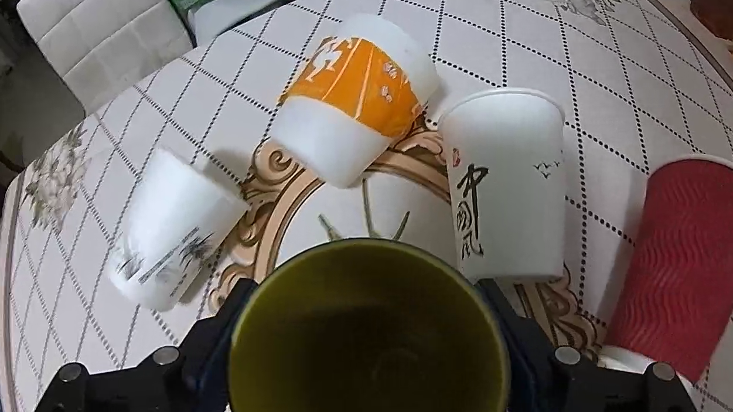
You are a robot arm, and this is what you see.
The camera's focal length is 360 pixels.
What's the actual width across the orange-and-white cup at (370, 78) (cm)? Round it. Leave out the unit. 9
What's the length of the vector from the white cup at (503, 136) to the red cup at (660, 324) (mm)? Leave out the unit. 117
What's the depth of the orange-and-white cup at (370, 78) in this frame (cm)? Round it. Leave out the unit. 18
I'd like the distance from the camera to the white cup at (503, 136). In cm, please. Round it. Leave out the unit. 16
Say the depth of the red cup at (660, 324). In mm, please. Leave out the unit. 110
